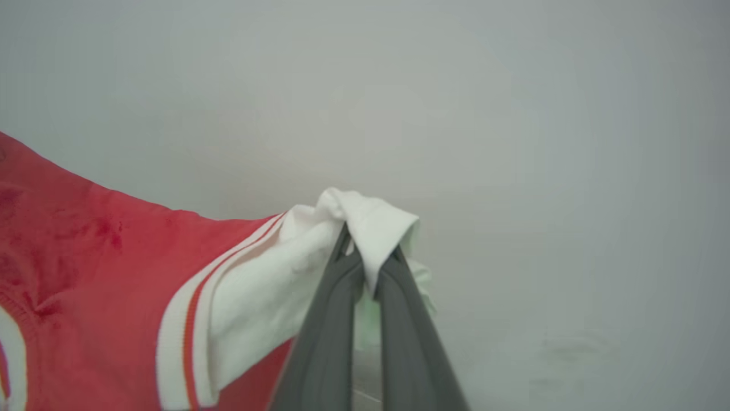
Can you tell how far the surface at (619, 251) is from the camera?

It's roughly 34.9 centimetres from the lens.

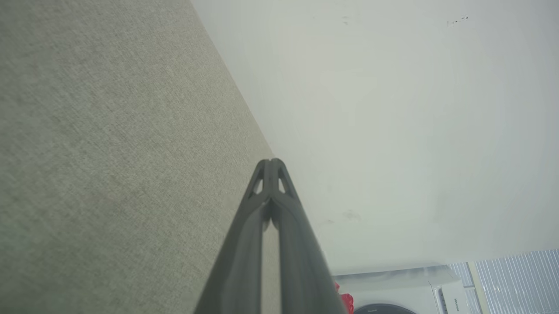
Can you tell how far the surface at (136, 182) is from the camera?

It's roughly 16.1 centimetres from the lens.

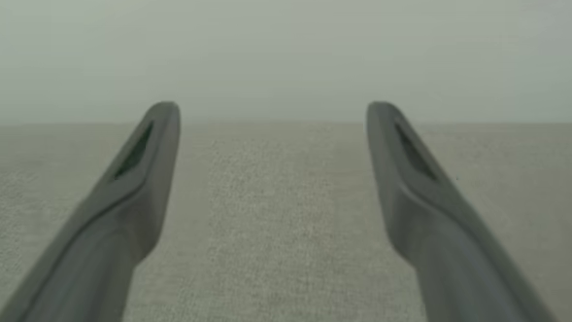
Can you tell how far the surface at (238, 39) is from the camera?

It's roughly 63.6 centimetres from the lens.

